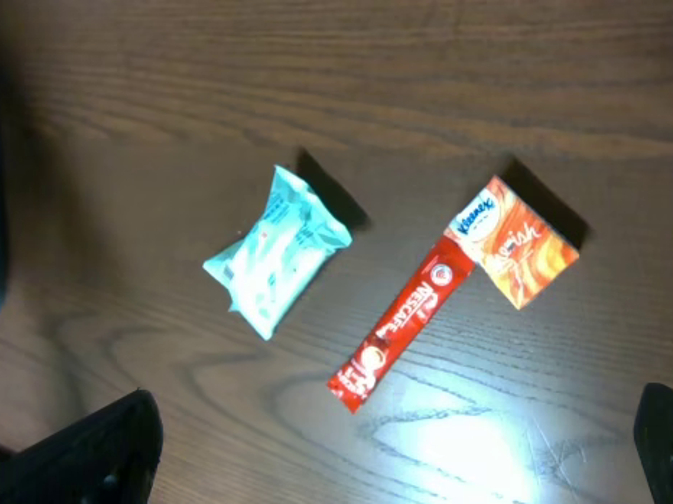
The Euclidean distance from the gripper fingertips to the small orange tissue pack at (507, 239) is 21.7 centimetres.
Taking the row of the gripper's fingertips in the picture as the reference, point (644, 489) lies below it.
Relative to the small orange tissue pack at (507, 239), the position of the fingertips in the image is lower.
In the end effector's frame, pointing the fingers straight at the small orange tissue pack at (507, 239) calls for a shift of 7.2 centimetres to the right and 4.0 centimetres down.
